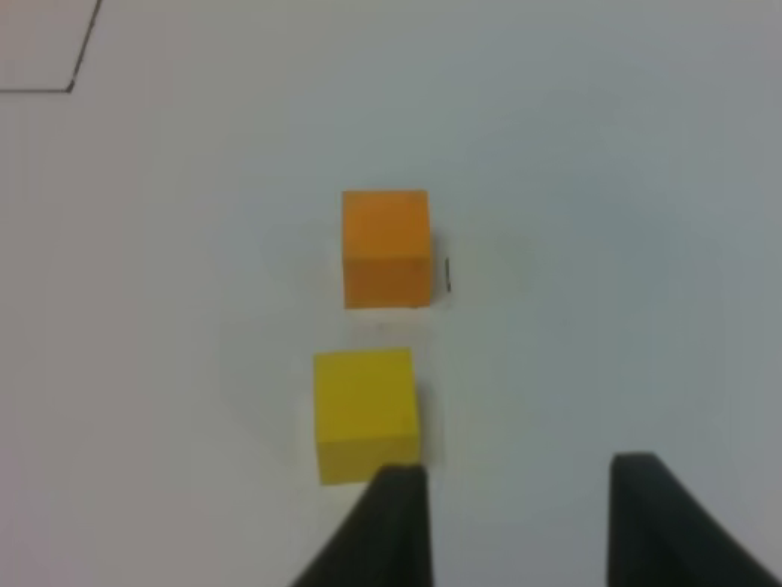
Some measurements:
Would a small move of the gripper to the camera's left take it farther from the orange block at column 385, row 245? no
Would telling the robot to swing its gripper rightward in the camera frame send it away from it or toward it, with respect to the orange block at column 385, row 245? away from it
Reading the image from its top edge downward, does the yellow block at column 364, row 414 come after the orange block at column 385, row 245? yes
From the camera's view, to sweep the yellow block at column 364, row 414 away from the gripper, do you sweep to the left? yes
